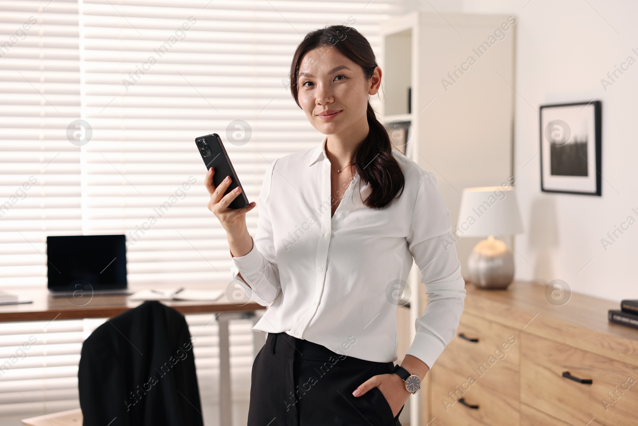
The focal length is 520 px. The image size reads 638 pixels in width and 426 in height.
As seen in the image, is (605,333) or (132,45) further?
(132,45)

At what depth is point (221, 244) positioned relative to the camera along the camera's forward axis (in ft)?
10.6

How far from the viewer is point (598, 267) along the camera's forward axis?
7.60ft

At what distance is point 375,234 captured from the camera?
117 cm

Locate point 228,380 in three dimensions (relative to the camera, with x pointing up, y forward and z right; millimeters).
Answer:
(-786, 2461, -427)

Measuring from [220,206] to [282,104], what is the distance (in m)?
2.27

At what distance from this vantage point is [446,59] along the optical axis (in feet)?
9.23

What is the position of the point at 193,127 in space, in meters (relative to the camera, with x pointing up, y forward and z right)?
(0.52, 3.19, -0.77)

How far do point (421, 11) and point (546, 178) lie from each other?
1162 millimetres

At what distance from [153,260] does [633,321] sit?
2.49 metres

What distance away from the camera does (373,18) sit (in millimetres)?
3432

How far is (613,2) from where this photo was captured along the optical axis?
2193 millimetres

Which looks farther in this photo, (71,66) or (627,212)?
(71,66)

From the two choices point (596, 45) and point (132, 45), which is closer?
point (596, 45)

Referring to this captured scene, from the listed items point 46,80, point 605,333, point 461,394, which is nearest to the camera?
point 605,333

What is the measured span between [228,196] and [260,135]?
2.21m

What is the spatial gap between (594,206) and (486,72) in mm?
975

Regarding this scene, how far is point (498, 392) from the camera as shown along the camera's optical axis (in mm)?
2330

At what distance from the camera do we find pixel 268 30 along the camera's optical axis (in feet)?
10.7

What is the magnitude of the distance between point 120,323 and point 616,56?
217 cm

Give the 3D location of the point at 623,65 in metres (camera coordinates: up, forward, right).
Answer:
(0.60, 2.15, 1.25)

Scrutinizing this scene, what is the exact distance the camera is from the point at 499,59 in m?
2.89

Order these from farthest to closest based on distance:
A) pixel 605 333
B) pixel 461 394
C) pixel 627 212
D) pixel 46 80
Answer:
pixel 46 80, pixel 461 394, pixel 627 212, pixel 605 333
